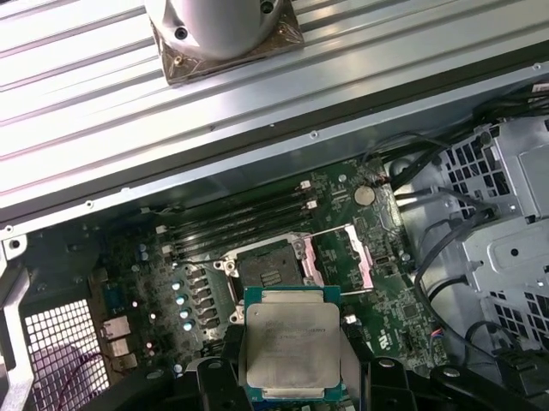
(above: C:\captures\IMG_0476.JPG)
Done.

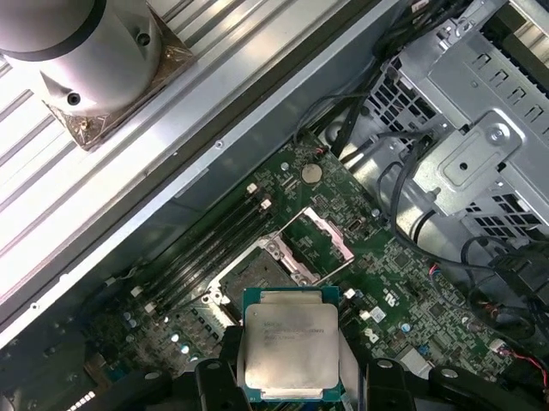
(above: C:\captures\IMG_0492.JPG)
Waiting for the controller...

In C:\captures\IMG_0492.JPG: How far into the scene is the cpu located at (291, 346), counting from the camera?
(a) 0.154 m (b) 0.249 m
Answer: a
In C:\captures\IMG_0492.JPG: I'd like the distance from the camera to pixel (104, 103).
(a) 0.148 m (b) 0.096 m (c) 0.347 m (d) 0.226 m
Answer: c
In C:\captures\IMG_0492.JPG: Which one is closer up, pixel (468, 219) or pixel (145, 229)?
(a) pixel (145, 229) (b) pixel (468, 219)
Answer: a
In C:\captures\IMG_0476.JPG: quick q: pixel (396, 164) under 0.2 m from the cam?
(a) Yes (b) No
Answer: b
